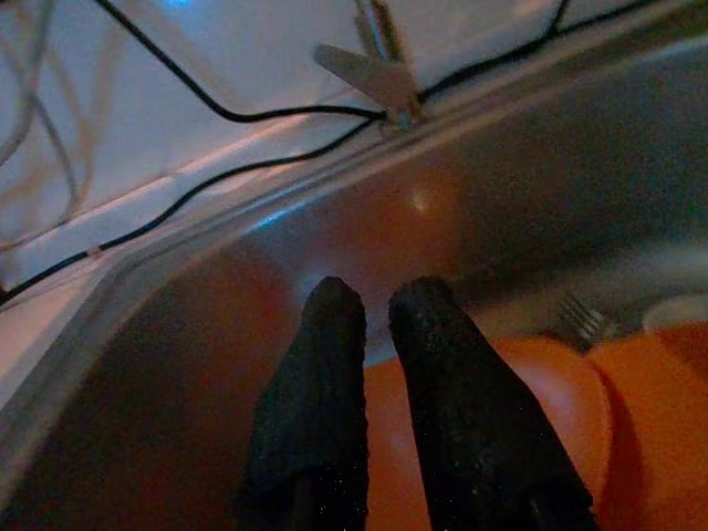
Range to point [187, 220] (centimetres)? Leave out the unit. 38.0
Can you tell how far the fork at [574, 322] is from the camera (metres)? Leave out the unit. 0.334
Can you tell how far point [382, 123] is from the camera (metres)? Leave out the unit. 0.369
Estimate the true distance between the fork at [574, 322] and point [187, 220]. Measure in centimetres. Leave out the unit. 32.4
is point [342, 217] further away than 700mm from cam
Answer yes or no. No.
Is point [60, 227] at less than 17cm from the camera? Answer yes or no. No.
